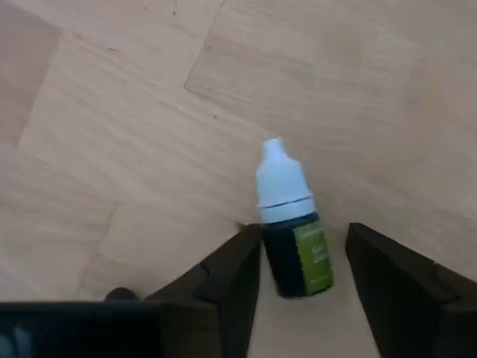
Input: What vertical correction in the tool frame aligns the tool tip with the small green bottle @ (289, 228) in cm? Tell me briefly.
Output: Approximately 0.9 centimetres up.
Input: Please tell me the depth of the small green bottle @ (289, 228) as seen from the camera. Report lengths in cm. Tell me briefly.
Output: Estimated at 9.6 centimetres.
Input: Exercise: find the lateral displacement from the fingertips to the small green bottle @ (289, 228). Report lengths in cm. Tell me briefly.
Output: For the small green bottle @ (289, 228): 0.5 centimetres left.
